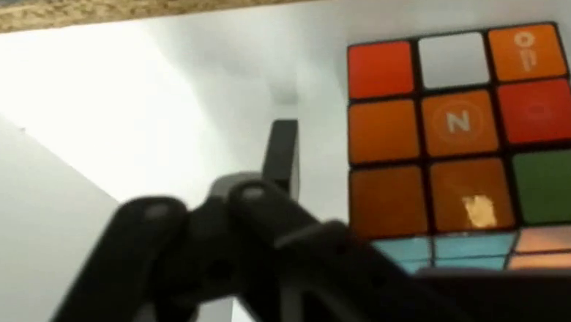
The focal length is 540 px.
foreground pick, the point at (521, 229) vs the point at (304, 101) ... the point at (521, 229)
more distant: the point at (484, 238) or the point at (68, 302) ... the point at (484, 238)
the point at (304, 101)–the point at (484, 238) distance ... 3.1 inches
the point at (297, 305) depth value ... 4.0 inches
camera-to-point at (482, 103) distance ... 5.5 inches
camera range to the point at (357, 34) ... 6.0 inches
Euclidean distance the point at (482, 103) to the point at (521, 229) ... 1.4 inches
